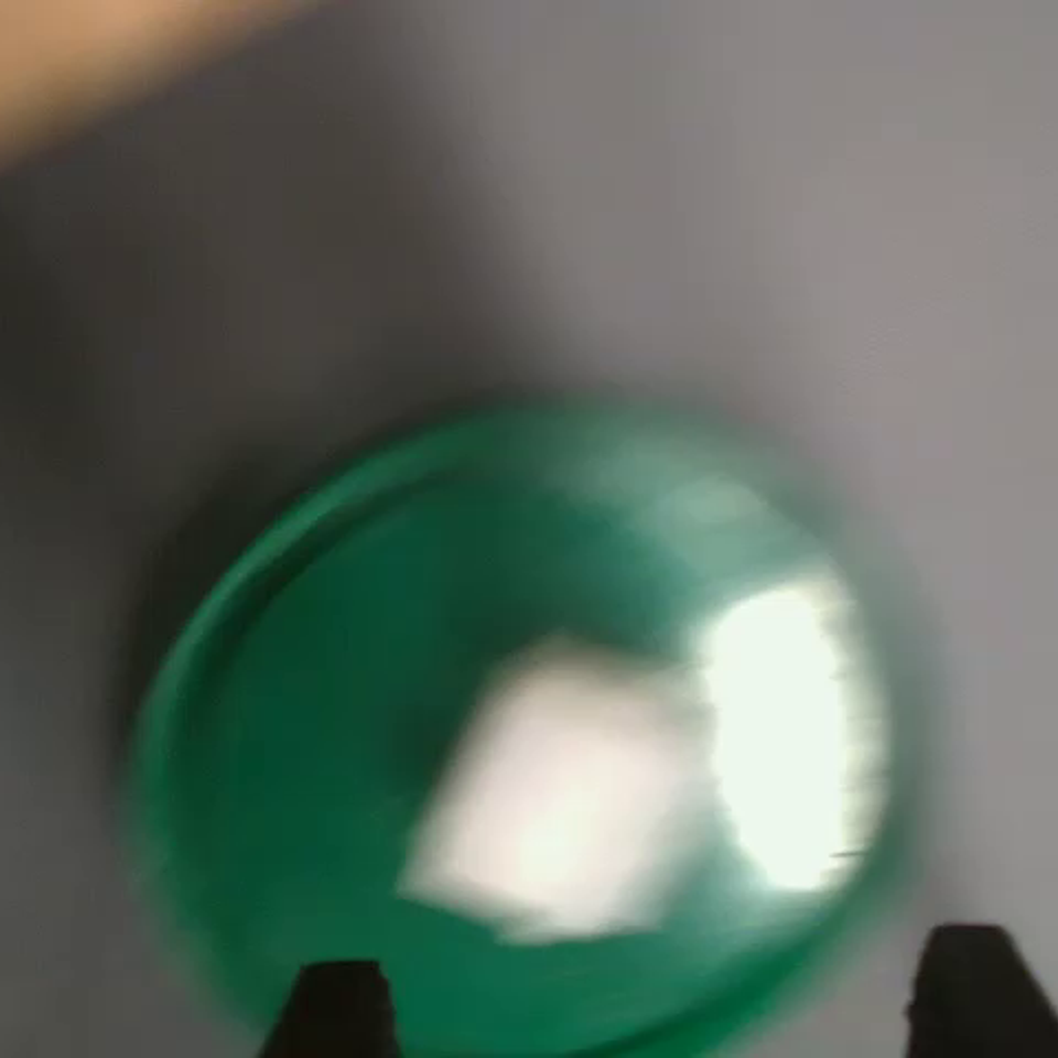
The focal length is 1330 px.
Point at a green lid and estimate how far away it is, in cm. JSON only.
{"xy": [640, 534], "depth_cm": 16.2}
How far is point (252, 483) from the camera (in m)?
0.155
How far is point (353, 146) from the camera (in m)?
0.146
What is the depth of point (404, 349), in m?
0.153
